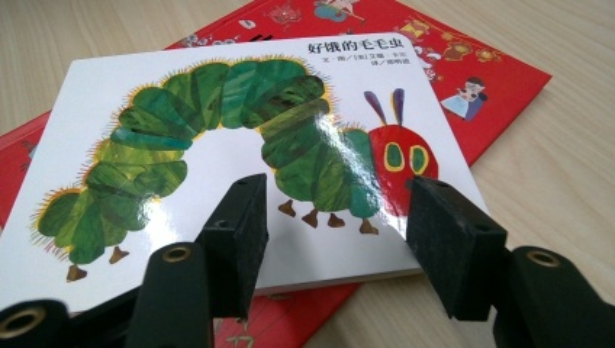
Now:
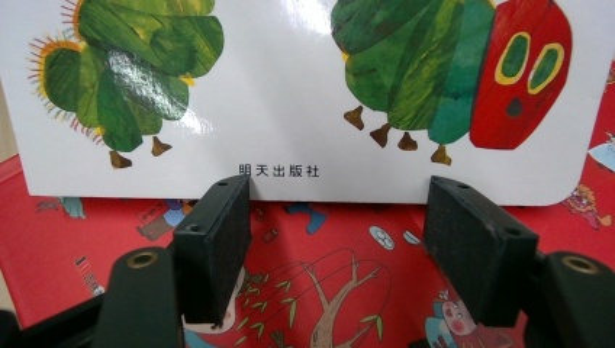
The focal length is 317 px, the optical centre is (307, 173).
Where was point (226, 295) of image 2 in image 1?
on the gripper
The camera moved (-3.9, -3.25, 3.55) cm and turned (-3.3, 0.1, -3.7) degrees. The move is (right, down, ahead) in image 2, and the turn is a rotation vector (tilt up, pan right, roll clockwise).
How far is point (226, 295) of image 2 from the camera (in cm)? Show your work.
Match in image 1: it moves with the camera, so can't triangulate
Depth ~ 7.2 cm
